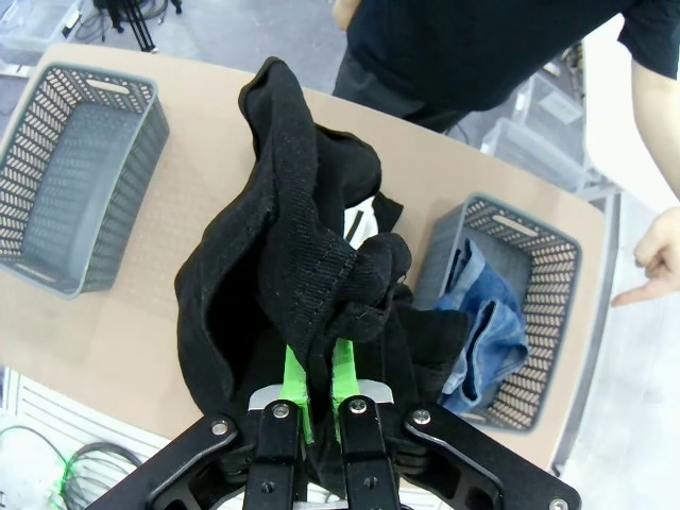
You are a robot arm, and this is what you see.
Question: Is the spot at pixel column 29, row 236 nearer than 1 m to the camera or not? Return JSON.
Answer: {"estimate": true}

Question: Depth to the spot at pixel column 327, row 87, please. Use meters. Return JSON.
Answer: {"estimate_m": 1.52}

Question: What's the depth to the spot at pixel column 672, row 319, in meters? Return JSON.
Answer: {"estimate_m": 1.21}

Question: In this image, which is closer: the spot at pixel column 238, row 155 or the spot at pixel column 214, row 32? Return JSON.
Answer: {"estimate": "spot at pixel column 238, row 155"}

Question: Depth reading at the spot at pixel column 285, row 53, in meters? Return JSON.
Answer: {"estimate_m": 1.50}

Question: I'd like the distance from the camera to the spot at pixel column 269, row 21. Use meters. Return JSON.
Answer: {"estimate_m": 1.49}

